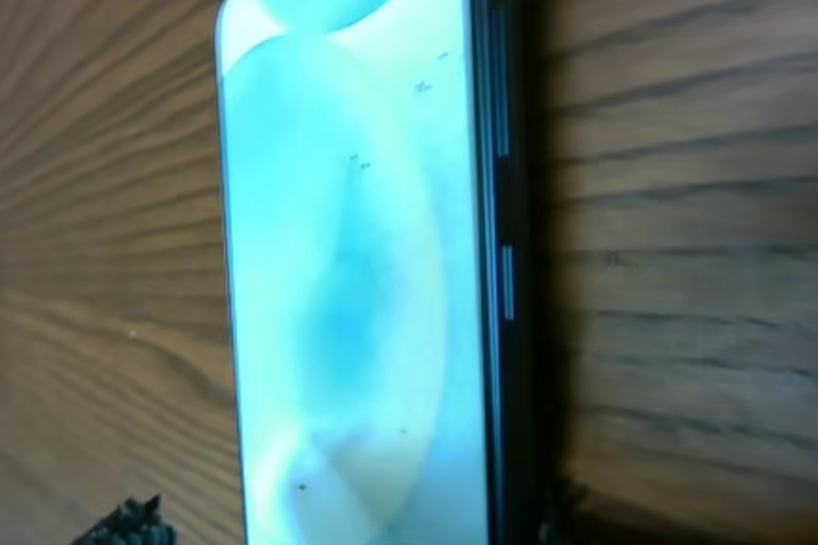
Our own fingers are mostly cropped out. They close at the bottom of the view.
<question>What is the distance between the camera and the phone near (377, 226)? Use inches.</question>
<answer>That's 3.9 inches.</answer>
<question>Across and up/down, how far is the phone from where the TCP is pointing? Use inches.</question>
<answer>0.2 inches right and 1.7 inches up.</answer>
